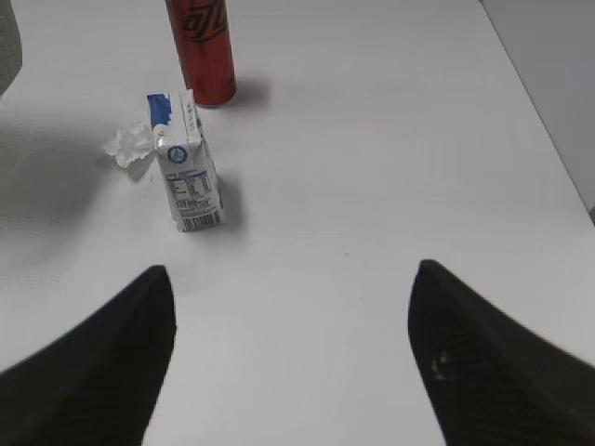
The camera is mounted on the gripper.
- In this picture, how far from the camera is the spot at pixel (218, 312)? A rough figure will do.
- about 14 inches
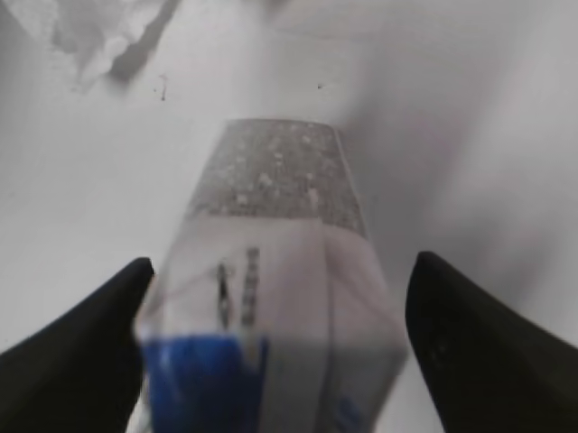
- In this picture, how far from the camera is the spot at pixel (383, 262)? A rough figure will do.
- about 6 inches
